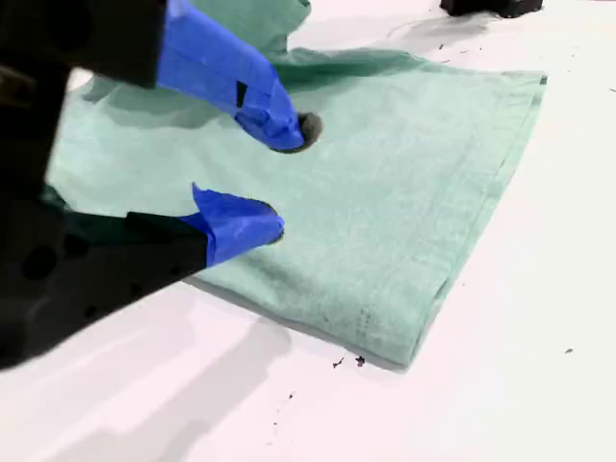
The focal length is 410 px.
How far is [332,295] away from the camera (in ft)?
0.468

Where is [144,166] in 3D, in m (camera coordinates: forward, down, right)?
(0.238, -0.034, -0.105)

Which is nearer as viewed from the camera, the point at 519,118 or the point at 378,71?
the point at 519,118

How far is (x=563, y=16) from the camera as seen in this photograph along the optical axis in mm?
421

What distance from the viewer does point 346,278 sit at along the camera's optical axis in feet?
0.488

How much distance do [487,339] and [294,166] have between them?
136 mm

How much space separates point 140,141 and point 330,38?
0.256m

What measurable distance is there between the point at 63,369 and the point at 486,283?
14.8 centimetres

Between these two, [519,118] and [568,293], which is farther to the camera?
[519,118]

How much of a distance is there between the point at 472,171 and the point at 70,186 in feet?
0.688

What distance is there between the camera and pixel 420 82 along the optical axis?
0.968ft

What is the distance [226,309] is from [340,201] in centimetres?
7.5

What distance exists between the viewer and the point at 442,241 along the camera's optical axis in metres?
0.167

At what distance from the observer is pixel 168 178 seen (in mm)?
226

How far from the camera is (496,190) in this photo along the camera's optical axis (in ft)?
0.640

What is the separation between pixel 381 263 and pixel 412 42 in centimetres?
31.7

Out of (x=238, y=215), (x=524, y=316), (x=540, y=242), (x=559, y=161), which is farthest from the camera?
(x=559, y=161)

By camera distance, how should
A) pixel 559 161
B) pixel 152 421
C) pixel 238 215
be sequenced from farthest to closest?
pixel 559 161 > pixel 152 421 > pixel 238 215

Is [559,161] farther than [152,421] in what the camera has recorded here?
Yes

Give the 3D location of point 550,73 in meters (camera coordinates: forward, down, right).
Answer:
(0.306, -0.118, 0.159)

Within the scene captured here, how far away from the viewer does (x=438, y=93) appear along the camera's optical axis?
0.277 metres

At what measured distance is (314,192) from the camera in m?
0.202

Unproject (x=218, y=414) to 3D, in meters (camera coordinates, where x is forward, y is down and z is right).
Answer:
(0.122, 0.061, -0.032)
